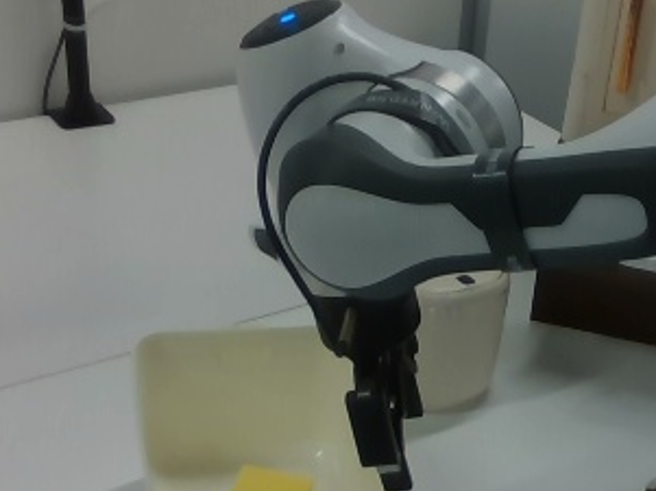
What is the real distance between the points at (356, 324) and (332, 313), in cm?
1.8
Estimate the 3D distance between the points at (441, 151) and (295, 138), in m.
0.116
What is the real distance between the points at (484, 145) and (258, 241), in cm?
23.3
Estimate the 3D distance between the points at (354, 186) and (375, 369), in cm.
23.3
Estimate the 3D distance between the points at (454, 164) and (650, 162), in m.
0.109
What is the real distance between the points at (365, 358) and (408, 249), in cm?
21.1
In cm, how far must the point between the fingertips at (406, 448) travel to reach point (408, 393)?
4.7
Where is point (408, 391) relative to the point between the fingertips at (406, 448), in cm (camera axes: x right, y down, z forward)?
0.1, -4.3, 2.1
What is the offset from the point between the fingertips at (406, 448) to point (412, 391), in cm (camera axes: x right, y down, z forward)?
0.5, -4.3, 2.1
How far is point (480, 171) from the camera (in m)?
0.690
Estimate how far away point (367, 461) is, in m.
0.931
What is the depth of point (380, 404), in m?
0.907
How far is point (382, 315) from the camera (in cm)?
90.6
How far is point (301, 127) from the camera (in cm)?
81.5
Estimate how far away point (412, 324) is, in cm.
92.9
